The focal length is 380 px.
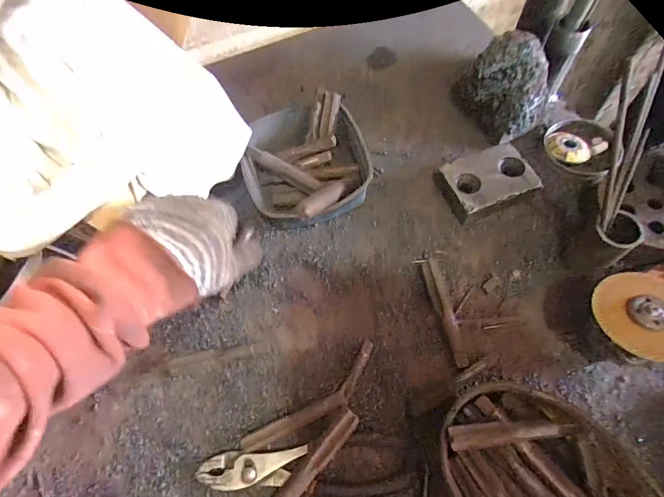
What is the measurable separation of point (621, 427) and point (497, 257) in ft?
0.64

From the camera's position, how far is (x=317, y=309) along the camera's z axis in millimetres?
433

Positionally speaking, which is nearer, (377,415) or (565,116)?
(377,415)

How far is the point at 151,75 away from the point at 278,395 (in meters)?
0.35

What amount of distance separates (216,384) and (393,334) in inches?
7.75

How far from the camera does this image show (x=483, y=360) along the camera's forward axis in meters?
0.39

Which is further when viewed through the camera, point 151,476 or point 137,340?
point 151,476

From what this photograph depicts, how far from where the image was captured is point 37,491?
1.214 feet

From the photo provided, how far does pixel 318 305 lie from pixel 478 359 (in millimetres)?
178

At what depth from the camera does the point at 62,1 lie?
1.090ft

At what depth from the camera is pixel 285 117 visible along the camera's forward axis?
1.603ft

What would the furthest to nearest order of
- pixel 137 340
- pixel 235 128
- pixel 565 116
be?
pixel 565 116
pixel 235 128
pixel 137 340

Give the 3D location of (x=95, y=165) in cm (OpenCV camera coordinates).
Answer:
(-23.6, -8.3, 38.1)

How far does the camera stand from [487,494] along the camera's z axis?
31.7 cm

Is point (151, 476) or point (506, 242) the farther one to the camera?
point (506, 242)

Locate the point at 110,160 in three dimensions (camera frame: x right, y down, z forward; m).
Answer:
(-0.224, -0.089, 0.387)

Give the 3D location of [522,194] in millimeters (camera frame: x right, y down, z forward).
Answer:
(225, -64, 451)

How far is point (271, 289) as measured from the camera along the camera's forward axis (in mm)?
446

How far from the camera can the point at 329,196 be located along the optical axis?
41.7 centimetres

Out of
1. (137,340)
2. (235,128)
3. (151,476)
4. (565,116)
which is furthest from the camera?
(565,116)

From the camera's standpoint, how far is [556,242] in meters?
0.43

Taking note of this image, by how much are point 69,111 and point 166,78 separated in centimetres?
9.7

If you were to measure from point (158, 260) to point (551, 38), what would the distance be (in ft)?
1.68
